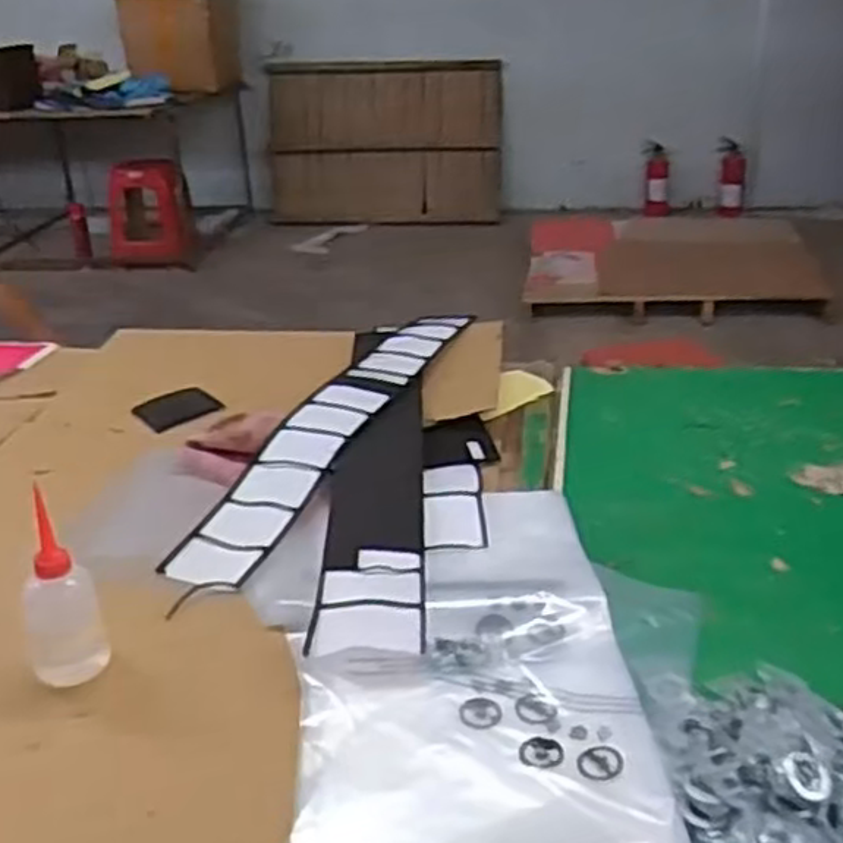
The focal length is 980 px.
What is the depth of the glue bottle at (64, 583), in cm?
80.9
